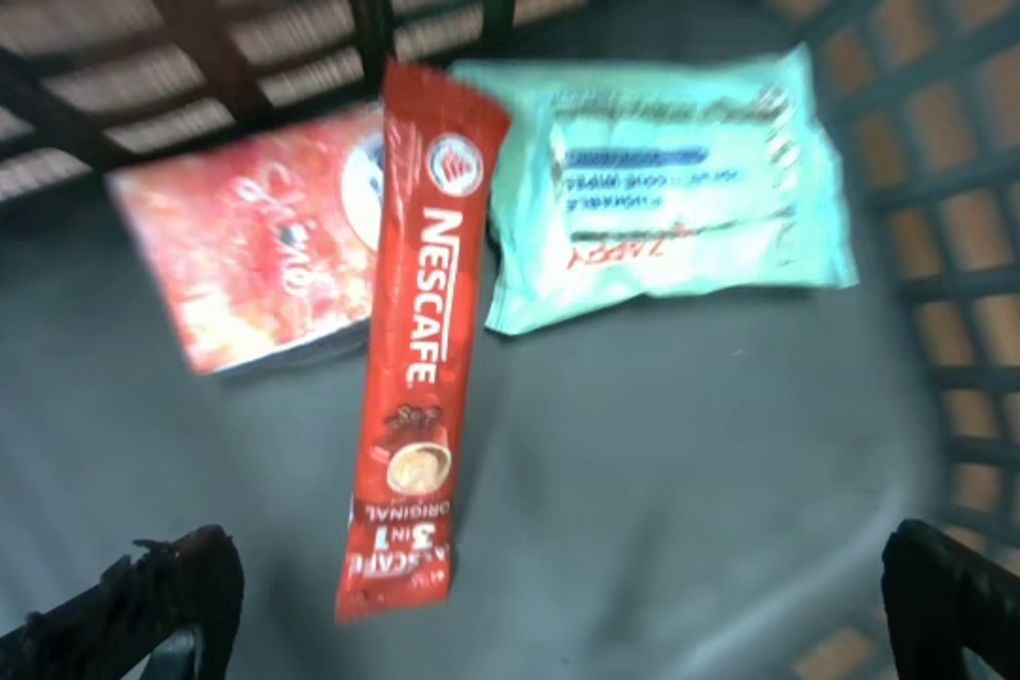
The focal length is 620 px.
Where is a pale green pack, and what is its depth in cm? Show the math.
Pixel: (671, 195)
Endpoints: (640, 65), (671, 295)
Span in the image = √((671 - 640)² + (295 - 65)²) = 232 px
True span ≈ 7.1 cm
Distance = focal length × true span / span in the image = 620 × 7.1 / 232 = 19.0 cm
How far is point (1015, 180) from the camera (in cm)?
17.2
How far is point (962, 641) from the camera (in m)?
0.070
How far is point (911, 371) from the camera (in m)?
0.230
